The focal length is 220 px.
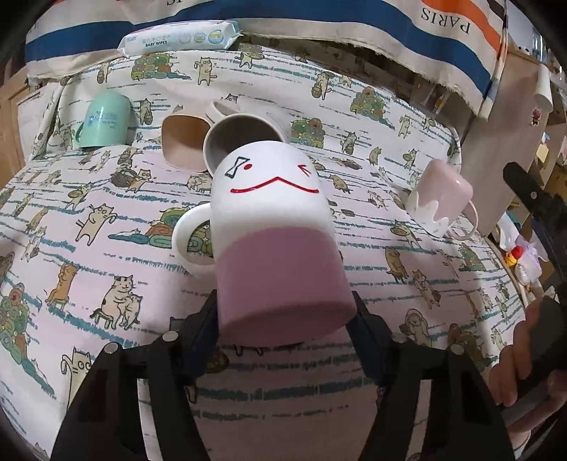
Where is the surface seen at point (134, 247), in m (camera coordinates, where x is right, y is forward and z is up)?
(-0.114, 0.141, -0.008)

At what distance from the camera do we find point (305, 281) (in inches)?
3.03

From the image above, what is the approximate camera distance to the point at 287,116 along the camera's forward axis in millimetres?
345

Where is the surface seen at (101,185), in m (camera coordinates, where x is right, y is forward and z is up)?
(-0.200, 0.174, 0.056)

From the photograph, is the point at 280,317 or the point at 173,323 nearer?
the point at 280,317

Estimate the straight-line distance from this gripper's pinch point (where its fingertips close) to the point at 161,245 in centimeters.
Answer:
9.9

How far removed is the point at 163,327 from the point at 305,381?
8.9 cm

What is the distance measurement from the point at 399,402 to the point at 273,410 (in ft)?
0.249

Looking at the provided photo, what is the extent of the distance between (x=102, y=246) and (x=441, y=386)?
22.5 cm

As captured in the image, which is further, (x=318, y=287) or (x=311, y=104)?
(x=311, y=104)

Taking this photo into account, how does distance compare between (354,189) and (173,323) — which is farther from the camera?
(354,189)

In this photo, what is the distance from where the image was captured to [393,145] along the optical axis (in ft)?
1.291

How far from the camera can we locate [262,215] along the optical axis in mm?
93

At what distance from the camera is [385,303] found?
15.7 centimetres

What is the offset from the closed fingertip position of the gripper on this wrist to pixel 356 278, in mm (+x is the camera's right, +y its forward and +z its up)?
(61, 41, 1)

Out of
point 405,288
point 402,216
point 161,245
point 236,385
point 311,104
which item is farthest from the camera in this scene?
point 311,104

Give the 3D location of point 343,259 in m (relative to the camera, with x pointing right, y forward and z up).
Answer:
(0.053, 0.184, -0.020)

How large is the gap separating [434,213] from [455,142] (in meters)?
0.340

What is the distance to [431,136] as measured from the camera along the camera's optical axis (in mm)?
379

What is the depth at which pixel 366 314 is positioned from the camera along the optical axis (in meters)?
0.089

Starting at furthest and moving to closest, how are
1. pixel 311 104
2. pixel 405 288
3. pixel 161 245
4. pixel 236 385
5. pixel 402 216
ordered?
pixel 311 104, pixel 402 216, pixel 405 288, pixel 161 245, pixel 236 385

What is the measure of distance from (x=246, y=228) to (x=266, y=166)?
0.040 m

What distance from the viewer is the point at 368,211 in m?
0.256

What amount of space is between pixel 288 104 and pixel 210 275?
319 mm

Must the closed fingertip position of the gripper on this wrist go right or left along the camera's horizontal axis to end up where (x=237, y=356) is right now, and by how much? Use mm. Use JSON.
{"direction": "left", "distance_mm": 25}

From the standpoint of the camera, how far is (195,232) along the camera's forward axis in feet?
0.550

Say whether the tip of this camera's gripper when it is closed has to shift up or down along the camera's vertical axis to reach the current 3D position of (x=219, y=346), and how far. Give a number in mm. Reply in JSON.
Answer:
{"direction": "down", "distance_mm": 28}
